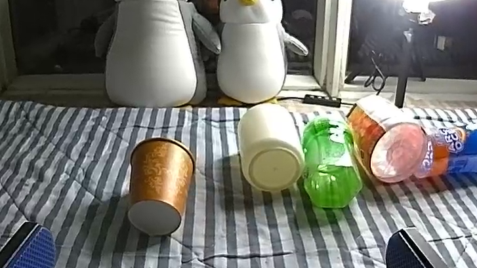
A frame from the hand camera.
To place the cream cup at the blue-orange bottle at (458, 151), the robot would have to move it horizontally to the right in the image.
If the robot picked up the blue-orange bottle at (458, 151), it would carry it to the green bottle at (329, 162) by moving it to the left in the frame.
